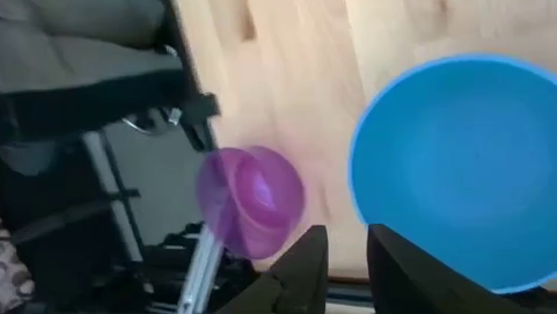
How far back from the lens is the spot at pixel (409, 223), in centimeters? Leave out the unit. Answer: 26.6
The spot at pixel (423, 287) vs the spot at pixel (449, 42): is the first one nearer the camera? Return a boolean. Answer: True
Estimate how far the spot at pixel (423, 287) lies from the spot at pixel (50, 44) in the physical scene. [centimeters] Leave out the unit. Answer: 65.1
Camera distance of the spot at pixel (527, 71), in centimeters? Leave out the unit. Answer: 18.7
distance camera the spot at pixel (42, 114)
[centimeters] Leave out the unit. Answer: 57.1
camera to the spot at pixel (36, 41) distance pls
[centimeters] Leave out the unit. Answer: 56.3
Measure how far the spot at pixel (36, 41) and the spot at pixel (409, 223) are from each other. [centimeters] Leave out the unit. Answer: 56.9
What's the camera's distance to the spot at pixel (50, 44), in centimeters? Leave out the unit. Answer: 57.7
